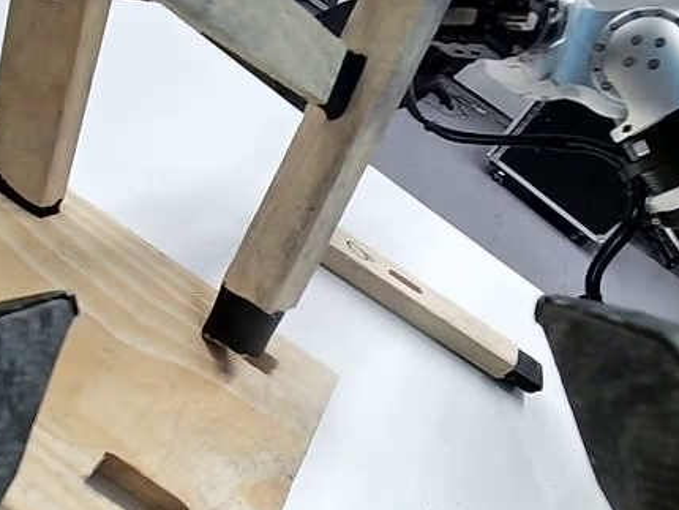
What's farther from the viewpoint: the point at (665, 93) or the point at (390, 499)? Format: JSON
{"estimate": "point at (665, 93)"}
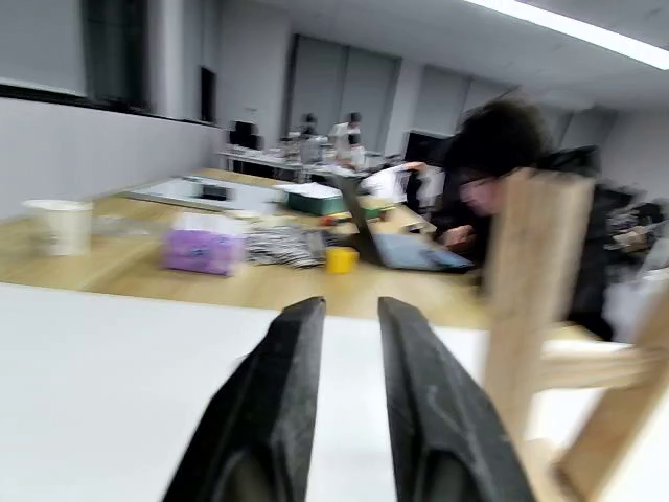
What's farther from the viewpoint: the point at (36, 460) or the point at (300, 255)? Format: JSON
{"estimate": "point at (300, 255)"}
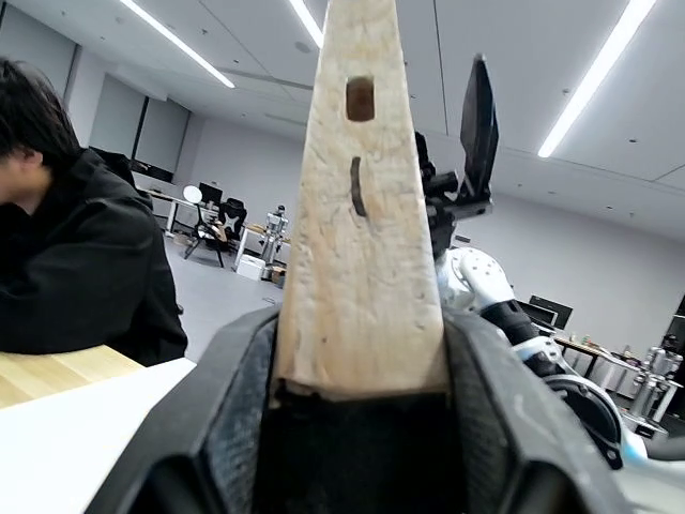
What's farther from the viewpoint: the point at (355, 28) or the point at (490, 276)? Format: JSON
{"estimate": "point at (490, 276)"}
